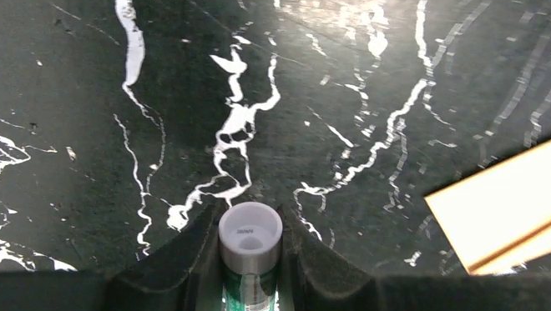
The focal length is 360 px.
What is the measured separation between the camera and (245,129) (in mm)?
162

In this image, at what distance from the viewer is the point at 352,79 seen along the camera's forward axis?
15.1 cm

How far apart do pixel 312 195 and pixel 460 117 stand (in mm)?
80

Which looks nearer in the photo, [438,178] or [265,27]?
[265,27]

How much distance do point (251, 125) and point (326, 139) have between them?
0.118 ft

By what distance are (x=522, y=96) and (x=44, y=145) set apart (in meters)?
0.21

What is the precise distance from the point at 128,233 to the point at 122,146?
0.213 ft

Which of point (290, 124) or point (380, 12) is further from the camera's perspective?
point (290, 124)

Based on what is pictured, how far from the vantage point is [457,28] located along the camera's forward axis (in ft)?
0.47

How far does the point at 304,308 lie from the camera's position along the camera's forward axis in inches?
2.74

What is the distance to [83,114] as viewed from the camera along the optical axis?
0.483 feet

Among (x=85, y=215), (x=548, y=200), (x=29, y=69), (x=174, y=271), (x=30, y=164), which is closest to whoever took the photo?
(x=174, y=271)

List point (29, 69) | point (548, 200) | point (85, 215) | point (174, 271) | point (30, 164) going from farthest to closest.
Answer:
point (548, 200) → point (85, 215) → point (30, 164) → point (29, 69) → point (174, 271)

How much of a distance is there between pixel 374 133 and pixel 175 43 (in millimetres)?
97

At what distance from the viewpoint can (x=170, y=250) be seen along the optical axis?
9.2 centimetres

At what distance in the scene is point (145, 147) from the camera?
16.2cm

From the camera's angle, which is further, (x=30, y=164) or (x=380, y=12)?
(x=30, y=164)

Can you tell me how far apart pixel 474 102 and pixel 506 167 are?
5.0cm

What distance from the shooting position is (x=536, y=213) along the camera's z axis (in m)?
0.22

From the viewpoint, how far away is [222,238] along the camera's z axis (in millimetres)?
114

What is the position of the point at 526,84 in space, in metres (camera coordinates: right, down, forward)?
(0.109, -0.031, 0.163)

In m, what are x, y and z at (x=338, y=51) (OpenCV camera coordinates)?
(0.024, -0.040, 0.142)

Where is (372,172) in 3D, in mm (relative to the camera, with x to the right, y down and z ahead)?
(50, 9, 188)
